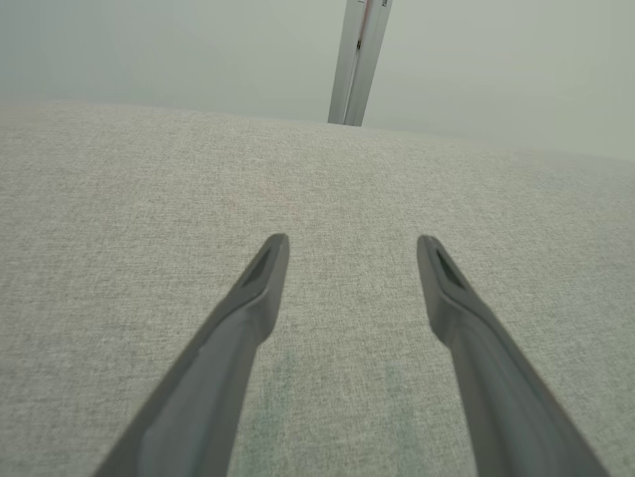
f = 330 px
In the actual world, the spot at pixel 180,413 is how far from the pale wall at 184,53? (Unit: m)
It's about 0.639 meters.

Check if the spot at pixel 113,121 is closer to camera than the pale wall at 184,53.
Yes

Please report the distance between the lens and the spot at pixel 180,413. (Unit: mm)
Close to 58 millimeters.

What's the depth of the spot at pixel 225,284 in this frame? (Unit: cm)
The camera is 16.6 centimeters from the spot at pixel 225,284.

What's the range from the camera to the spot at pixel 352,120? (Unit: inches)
Close to 26.3 inches.

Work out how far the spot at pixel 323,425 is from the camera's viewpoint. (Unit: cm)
The camera is 12.6 centimeters from the spot at pixel 323,425.

